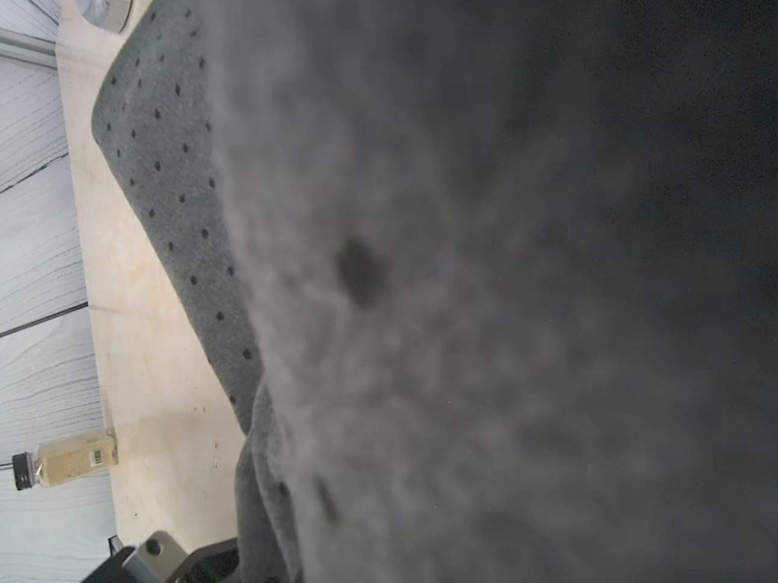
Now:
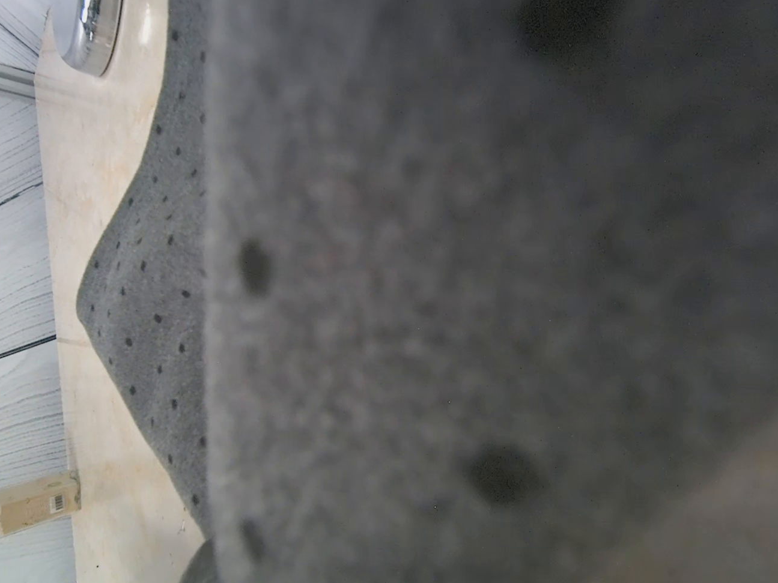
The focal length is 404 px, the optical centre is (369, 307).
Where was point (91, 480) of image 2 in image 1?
[126, 436]
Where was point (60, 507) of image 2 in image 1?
[100, 461]
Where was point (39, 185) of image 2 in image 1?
[65, 156]
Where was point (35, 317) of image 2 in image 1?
[67, 285]
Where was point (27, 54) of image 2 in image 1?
[47, 24]
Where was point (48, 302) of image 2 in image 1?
[79, 270]
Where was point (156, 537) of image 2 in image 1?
[189, 477]
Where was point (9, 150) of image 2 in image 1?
[36, 122]
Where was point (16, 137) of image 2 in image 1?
[41, 109]
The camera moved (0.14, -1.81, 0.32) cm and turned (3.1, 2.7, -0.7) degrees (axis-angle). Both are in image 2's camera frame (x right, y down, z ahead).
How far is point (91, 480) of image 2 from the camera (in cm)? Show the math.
Match in image 1: (126, 436)
Lens distortion: small, but non-square pixels can throw off triangulation
Depth by eye ≈ 46.1 cm
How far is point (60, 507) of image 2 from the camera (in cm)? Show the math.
Match in image 1: (100, 461)
Lens distortion: small, but non-square pixels can throw off triangulation
Depth by eye ≈ 49.4 cm
